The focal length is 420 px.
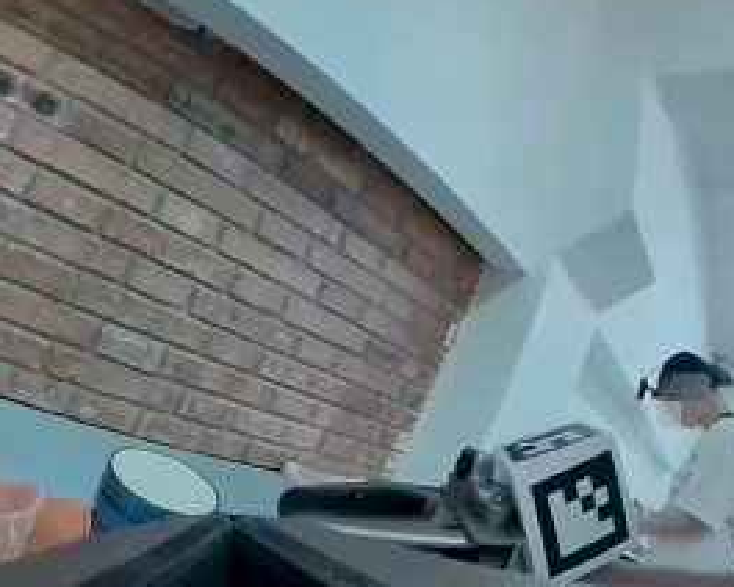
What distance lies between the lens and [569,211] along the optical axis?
3.573ft

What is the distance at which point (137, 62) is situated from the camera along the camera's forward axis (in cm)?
52.6

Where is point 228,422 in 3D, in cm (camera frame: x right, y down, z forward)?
(-24.6, 24.1, 72.2)

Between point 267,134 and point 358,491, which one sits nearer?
point 358,491

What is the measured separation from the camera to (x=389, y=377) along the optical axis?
1.003m

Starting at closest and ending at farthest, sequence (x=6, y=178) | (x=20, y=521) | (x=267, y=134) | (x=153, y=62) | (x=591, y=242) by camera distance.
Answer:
(x=20, y=521)
(x=6, y=178)
(x=153, y=62)
(x=267, y=134)
(x=591, y=242)

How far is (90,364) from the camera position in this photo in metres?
0.535

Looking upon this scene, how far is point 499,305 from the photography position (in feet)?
3.658

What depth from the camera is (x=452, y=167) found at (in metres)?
0.824

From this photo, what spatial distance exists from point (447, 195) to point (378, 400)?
47.8cm

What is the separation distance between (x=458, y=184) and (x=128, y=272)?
0.630 m

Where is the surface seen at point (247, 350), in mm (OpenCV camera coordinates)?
(-210, 103, 730)

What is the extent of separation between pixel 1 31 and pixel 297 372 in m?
0.773

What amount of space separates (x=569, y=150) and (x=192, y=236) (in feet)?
3.350

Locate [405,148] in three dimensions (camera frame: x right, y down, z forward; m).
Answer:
(0.075, -0.254, 0.749)

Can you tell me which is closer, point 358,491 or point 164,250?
point 358,491

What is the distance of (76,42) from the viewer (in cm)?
45.9

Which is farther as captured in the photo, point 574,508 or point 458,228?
point 458,228

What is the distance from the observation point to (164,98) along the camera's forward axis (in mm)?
565

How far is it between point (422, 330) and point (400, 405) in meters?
0.191

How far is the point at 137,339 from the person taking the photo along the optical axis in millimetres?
584

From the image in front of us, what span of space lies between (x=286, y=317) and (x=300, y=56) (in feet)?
1.467

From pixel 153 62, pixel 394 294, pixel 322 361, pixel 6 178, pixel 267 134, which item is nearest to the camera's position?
pixel 6 178
